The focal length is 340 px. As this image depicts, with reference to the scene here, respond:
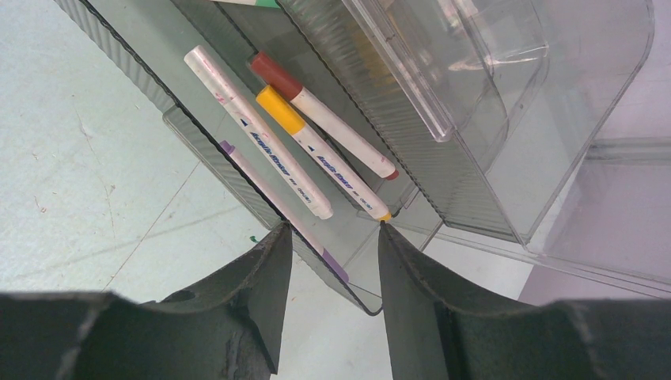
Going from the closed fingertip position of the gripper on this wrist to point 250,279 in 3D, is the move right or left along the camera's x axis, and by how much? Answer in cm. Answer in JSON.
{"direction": "left", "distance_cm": 2.0}

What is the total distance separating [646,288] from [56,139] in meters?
0.306

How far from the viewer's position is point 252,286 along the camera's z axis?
80mm

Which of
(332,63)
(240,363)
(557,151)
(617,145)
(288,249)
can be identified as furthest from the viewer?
(617,145)

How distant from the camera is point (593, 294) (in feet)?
1.486

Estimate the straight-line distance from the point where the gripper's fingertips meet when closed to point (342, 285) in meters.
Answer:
0.053

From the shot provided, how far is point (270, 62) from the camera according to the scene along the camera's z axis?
19.1cm

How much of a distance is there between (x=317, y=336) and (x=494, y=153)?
21.3cm

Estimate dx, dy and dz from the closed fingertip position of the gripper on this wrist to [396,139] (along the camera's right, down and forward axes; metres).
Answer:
(0.031, -0.043, 0.025)

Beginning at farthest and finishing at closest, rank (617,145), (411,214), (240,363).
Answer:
(617,145)
(411,214)
(240,363)

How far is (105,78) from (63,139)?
0.044 m

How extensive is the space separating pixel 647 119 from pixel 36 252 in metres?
0.698

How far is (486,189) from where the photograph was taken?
0.161 meters

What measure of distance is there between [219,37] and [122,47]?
8.0 cm

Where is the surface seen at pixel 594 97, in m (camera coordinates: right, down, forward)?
(0.163, -0.059, 0.214)

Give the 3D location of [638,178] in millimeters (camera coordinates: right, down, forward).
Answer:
(450, -17, 506)

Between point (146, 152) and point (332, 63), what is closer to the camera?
point (332, 63)

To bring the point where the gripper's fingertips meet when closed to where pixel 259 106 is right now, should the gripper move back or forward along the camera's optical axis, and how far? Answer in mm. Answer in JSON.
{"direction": "forward", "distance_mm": 47}

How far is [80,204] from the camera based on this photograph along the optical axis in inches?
8.17

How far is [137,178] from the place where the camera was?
22.2 cm

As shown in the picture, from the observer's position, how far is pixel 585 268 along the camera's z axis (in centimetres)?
15.5

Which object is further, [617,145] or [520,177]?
[617,145]

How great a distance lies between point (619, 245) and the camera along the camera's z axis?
0.467 meters

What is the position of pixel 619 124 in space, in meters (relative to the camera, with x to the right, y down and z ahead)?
(0.428, -0.100, 0.514)

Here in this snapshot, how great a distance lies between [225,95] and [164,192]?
94mm

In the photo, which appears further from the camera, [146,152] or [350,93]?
[146,152]

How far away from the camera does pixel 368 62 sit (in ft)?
0.463
